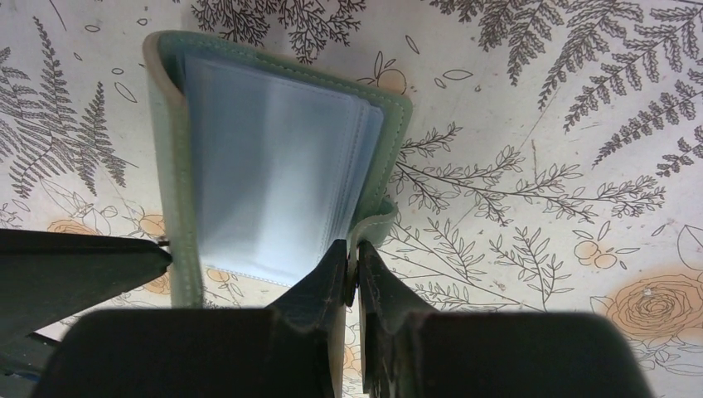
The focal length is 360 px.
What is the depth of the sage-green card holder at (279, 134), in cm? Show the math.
Physical size: about 9.6 cm
Edge pixels: (158, 171), (401, 143)
Apparent size = sqrt((401 - 158)^2 + (171 - 143)^2) = 245 px
Depth = focal length * physical size / apparent size = 360 * 9.6 / 245 = 14.1 cm
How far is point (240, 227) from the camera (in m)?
0.156
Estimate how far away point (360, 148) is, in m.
0.136
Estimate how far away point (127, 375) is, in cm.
3.0
